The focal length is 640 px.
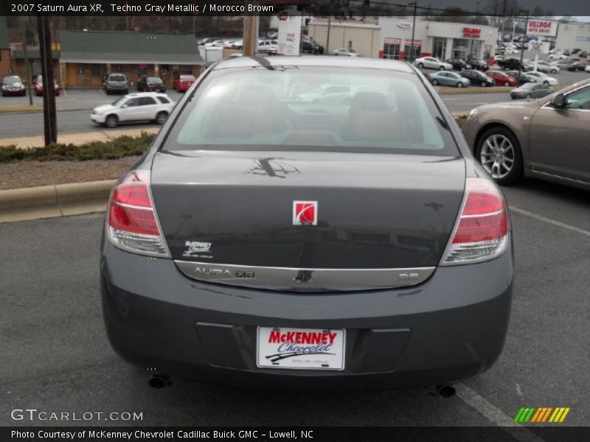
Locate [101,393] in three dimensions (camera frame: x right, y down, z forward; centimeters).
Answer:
(-90, 80, 298)

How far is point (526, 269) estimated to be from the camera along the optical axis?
15.9ft

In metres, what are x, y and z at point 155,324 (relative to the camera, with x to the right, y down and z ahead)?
(-0.52, 0.38, 2.39)

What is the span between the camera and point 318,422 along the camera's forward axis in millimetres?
2799

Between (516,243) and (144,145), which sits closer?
(516,243)

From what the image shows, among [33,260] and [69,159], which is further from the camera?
[69,159]

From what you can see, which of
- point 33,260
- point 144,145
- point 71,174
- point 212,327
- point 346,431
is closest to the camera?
point 212,327

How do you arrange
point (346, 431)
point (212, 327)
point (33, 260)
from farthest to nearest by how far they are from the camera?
1. point (33, 260)
2. point (346, 431)
3. point (212, 327)

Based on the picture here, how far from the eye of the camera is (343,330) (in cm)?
231

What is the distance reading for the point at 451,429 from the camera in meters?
2.77

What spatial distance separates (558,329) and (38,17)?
11427mm

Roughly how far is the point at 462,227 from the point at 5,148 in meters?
7.13

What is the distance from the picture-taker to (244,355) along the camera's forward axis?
2.35 m

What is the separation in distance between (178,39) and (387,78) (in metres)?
67.8

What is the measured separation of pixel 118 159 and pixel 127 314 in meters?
6.11

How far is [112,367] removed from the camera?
321 cm

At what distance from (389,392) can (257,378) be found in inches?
36.4

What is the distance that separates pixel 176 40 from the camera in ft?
221

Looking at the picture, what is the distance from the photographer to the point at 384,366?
234 centimetres

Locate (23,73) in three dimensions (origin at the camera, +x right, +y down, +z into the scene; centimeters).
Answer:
(-2771, -1512, 6581)

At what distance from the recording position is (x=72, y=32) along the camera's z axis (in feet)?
214

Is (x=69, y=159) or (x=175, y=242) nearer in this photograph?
(x=175, y=242)

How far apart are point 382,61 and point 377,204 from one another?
1763 mm
